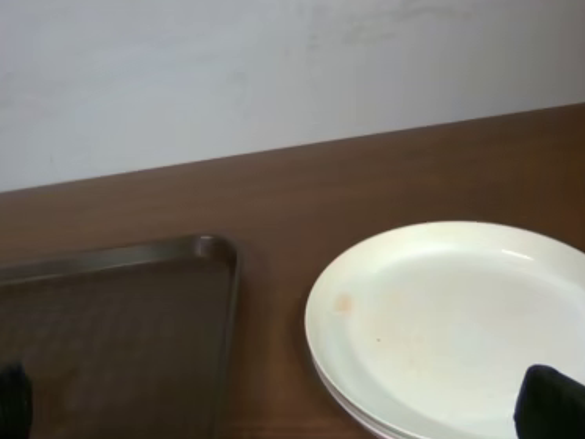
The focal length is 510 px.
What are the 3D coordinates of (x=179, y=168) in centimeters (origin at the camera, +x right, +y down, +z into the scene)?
(-14.2, -6.4, 63.0)

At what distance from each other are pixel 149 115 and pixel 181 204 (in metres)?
0.140

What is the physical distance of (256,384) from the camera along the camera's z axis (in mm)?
318

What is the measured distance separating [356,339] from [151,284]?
0.190m

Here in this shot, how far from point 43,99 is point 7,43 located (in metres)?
0.073

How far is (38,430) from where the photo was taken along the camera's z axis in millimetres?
312

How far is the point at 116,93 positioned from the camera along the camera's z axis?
1.957ft

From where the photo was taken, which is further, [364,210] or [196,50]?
[196,50]

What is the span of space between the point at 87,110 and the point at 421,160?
399 mm

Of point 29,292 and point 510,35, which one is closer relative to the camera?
point 29,292

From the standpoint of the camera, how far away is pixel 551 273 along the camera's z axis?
0.336m

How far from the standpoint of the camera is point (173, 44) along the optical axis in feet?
1.857

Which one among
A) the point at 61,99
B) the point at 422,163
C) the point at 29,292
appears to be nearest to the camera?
the point at 29,292

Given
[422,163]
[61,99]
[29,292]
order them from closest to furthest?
[29,292]
[422,163]
[61,99]

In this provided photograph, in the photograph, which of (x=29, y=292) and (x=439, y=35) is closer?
(x=29, y=292)

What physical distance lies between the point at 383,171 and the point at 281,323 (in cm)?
23.2

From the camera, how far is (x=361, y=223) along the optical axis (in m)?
0.455

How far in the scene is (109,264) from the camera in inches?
17.96

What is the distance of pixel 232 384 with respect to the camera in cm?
32.1

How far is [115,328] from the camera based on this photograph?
0.384 m

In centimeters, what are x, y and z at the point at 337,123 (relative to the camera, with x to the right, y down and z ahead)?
(5.4, -11.6, 61.2)

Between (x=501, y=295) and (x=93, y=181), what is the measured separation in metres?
0.506

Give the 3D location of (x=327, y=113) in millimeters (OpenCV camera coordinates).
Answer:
(41, -127, 607)
